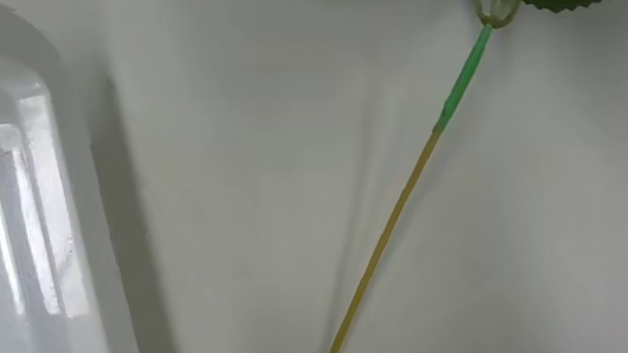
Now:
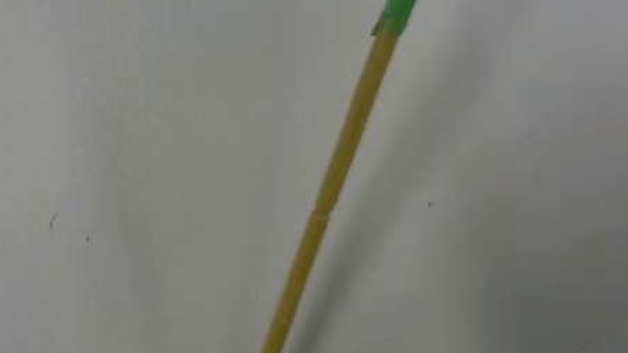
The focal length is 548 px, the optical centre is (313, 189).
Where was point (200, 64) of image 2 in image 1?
[346, 138]
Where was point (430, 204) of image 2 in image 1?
[448, 204]
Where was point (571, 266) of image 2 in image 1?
[508, 231]
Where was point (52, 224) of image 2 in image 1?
[272, 213]
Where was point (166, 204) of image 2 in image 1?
[329, 204]
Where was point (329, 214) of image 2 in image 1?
[405, 208]
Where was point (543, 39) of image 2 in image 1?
[496, 132]
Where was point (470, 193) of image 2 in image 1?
[466, 199]
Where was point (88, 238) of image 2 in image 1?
[291, 220]
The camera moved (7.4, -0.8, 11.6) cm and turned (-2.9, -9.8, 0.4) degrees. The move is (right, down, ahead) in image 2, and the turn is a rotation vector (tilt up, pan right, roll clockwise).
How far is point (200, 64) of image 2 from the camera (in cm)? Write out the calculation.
In image 1: (346, 138)
Lens distortion: small
With the camera's turn undone = (346, 138) rotated by (2.9, 9.8, -0.4) degrees = (442, 108)
Parallax in x = 442 - 200 = 242 px
Pixels from centre = 442 - 313 = 129 px
Depth = (focal length × move right - pixels from centre × move ahead) / parallax = (548 × 7.4 - 129 × 11.6) / 242 = (4055.2 - 1496.4) / 242 = 2558.8 / 242 = 10.6 cm
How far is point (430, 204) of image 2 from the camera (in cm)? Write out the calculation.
In image 1: (448, 204)
Lens distortion: small
With the camera's turn undone = (448, 204) rotated by (2.9, 9.8, -0.4) degrees = (553, 175)
Parallax in x = 553 - 430 = 123 px
Pixels from centre = 553 - 313 = 240 px
Depth = (focal length × move right - pixels from centre × move ahead) / parallax = (548 × 7.4 - 240 × 11.6) / 123 = (4055.2 - 2784) / 123 = 1271.2 / 123 = 10.3 cm
